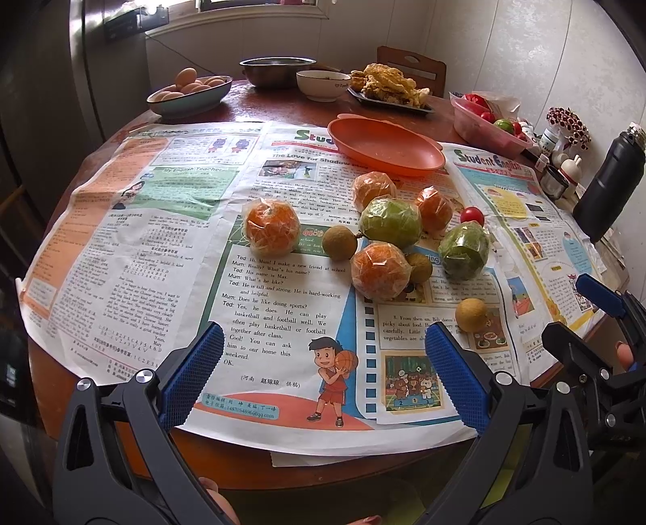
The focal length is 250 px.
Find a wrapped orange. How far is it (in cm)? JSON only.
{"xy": [272, 227], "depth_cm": 16.8}
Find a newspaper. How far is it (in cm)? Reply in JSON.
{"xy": [169, 225], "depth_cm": 19.6}
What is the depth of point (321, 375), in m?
0.137
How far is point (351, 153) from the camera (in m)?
0.261
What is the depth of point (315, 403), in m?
0.126
